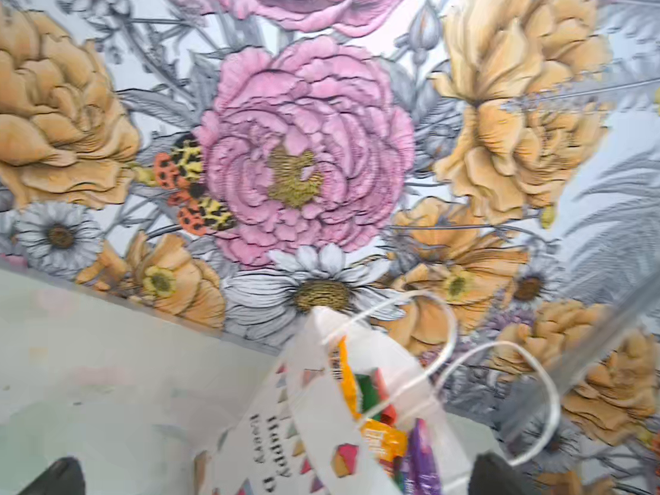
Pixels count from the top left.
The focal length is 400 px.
Where along the depth axis is the point at (x=485, y=488), counting from the camera? Report lengths in centimeters. -> 10.1 centimeters
How much distance separates the camera from the point at (x=570, y=159)? Report lengths in centimeters. -> 69.9 centimeters
Work out how far the point at (x=424, y=249) is from the camera's viewpoint. Report lengths in centimeters. -> 72.9 centimeters
Give me the range from the camera to the point at (x=255, y=261). Report lengths in centimeters. -> 67.6 centimeters
What's the z-distance of the point at (x=525, y=63) from the camera? Report lengths in centimeters. -> 61.1 centimeters
The point at (x=570, y=159) from the point at (x=567, y=232), distance? Report lengths in centimeters. -> 13.3 centimeters
I wonder if the point at (x=567, y=232) is further away from the camera than the point at (x=496, y=58). True or false? -> true
